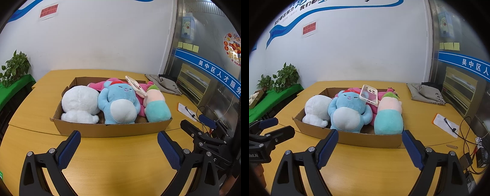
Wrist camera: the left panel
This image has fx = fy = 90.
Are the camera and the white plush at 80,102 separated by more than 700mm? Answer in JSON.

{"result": false}

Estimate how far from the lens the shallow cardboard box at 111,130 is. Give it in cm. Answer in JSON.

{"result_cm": 29.4}

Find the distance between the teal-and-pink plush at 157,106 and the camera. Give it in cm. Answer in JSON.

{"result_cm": 33.8}

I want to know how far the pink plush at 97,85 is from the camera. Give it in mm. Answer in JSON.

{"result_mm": 483}

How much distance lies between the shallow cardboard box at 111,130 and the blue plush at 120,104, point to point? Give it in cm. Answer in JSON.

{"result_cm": 9.3}

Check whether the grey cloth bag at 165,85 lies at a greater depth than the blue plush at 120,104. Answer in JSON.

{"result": true}

